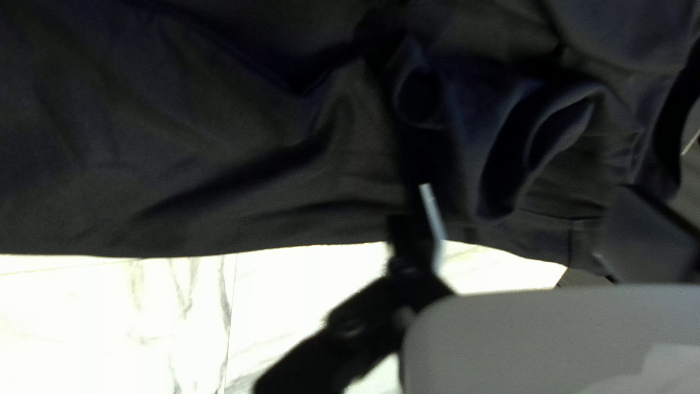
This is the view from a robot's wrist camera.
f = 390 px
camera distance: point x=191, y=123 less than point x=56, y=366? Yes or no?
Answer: Yes
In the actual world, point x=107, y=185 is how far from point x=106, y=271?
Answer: 2.0 in
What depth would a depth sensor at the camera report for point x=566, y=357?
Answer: 2.5 in
